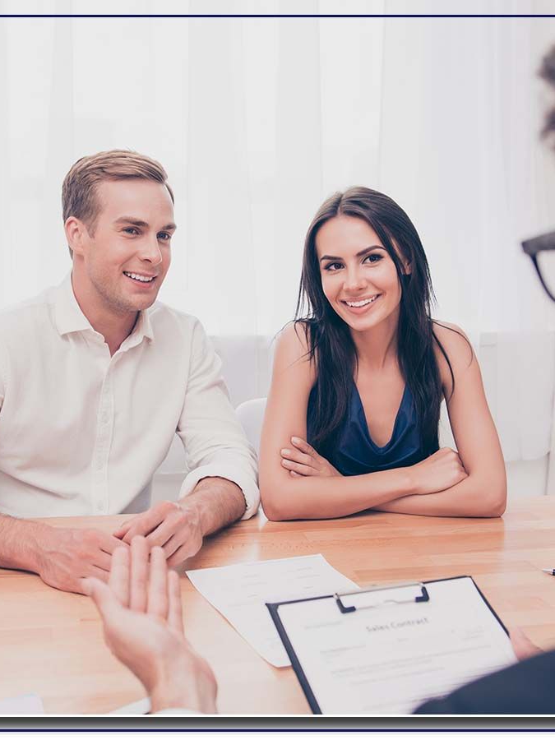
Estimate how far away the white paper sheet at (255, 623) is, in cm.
89.8
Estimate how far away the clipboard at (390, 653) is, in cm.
81.1
